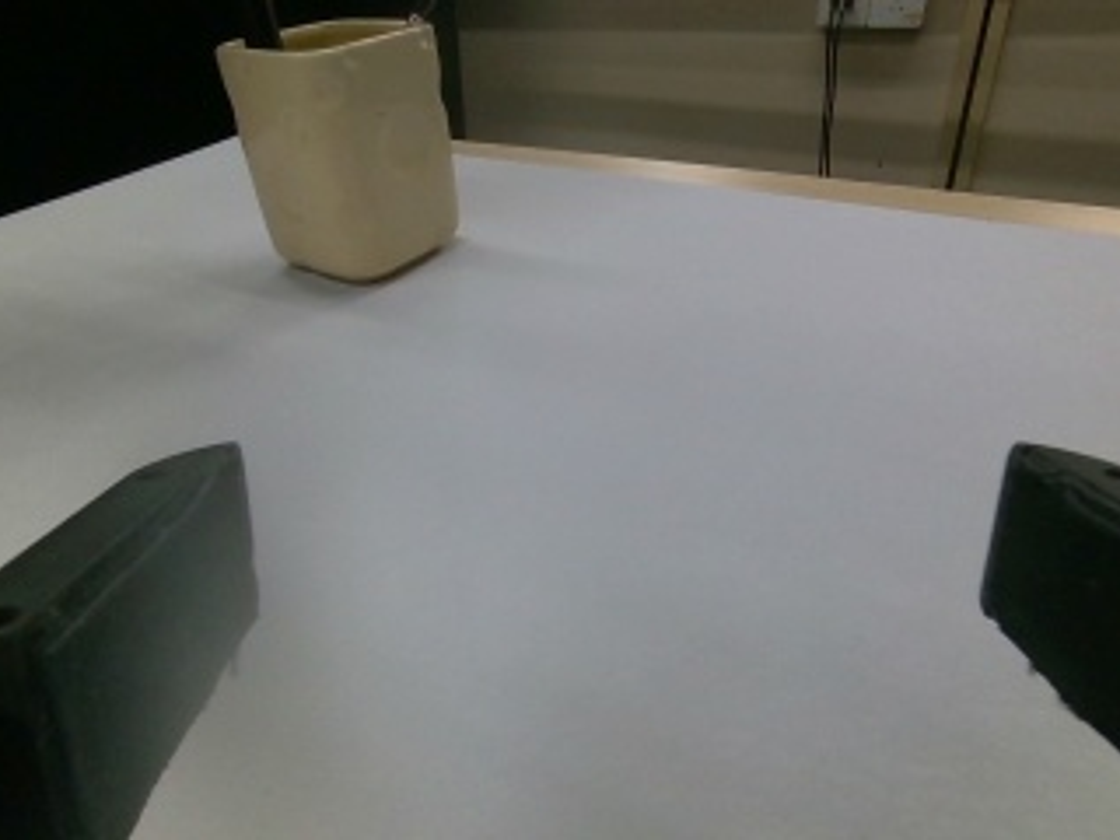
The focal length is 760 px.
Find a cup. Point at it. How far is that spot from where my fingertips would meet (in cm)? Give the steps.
Where the fingertips would meet: at (608, 463), depth ≈ 11.2 cm
Cup: at (334, 96), depth ≈ 32.5 cm
Ahead = object depth - fingertip depth = 32.5 - 11.2 = 21.3 cm
Right of the fingertips ≈ -10.1 cm
Down from the fingertips ≈ -14.5 cm
Total distance = √(ahead² + right² + down²) = √(21.3² + (-10.1)² + (-14.5)²) = 27.7 cm
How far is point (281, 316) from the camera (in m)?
0.359
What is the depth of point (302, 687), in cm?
18.7
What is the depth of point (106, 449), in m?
0.279
